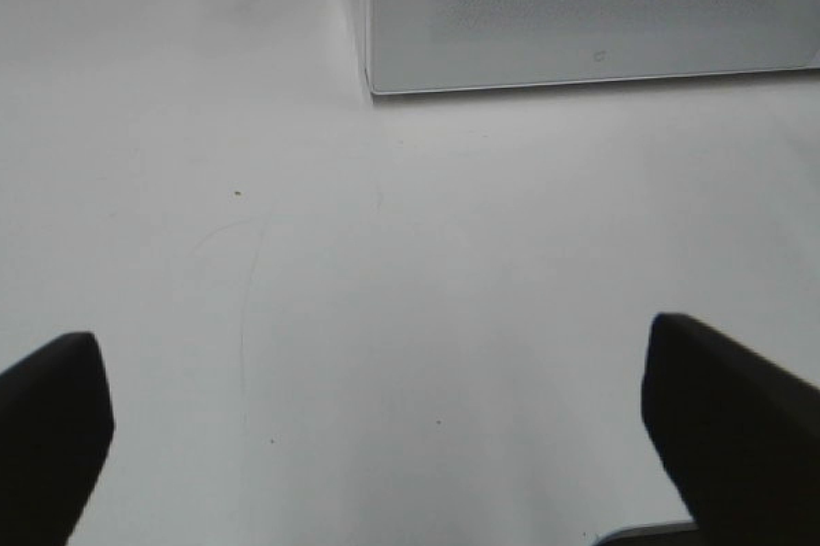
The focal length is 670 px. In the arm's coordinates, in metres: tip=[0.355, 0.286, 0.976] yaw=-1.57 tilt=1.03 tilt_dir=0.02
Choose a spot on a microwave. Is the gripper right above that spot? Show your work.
Microwave: at (468, 3)
Where the gripper would land: below the picture
Offset right in the picture ≈ 0.061 m
Offset up in the picture ≈ 0.360 m
Picture right, in the arm's axes = (cos(yaw), sin(yaw)) = (cos(-1.57), sin(-1.57)) = (0.001, -1.000)
Picture up, in the arm's axes = (-sin(yaw), cos(yaw)) = (1.000, 0.001)
Move = offset right × picture right + offset up × picture up = 0.061 × (0.001, -1.000) + 0.360 × (1.000, 0.001) = (0.360, -0.061) m
Goal = tip + move = (0.355, 0.286) + (0.360, -0.061) = (0.715, 0.225) m
Distance to move = √(0.360² + (-0.061)²) = 0.365 m
Lined up (within 0.02 m)? 0.365 ≥ 0.02, so no
